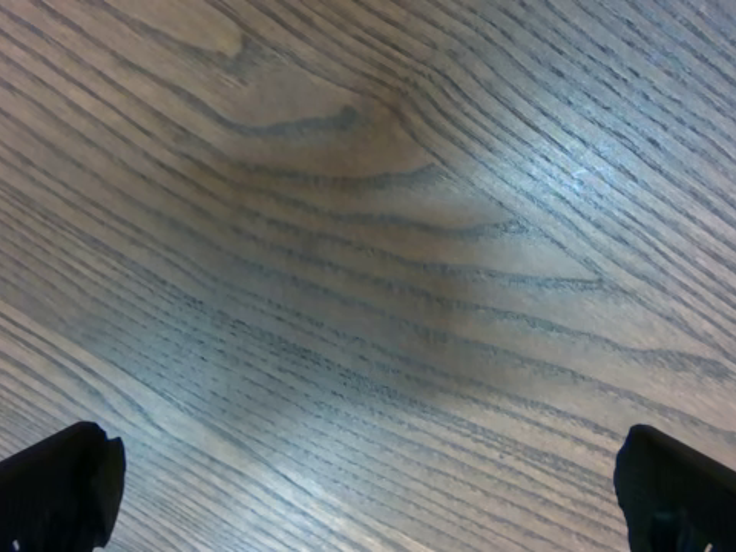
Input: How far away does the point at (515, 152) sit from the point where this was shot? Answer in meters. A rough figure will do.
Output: 0.15
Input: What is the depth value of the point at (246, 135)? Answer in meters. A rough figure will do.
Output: 0.15
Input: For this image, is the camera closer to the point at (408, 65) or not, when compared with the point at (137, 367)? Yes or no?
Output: yes
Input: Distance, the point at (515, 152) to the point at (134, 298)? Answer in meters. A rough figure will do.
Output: 0.14
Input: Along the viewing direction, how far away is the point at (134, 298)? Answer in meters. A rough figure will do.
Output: 0.17
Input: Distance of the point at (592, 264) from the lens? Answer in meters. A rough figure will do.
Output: 0.16
